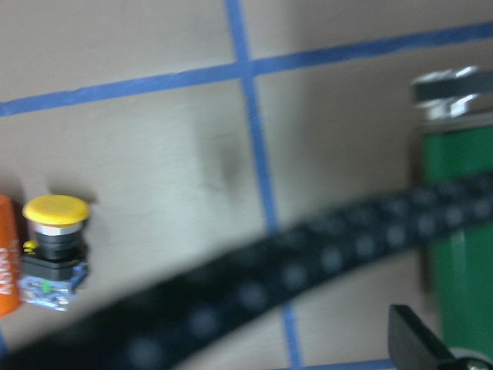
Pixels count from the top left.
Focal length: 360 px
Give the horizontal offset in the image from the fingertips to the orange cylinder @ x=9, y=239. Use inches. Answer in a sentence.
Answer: Measured sideways from the fingers, the position of the orange cylinder @ x=9, y=239 is 7.2 in left.
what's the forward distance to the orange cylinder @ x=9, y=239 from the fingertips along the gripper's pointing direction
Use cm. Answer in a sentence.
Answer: Along the gripper's pointing direction, the orange cylinder @ x=9, y=239 lies ahead of the fingertips by 9.2 cm.
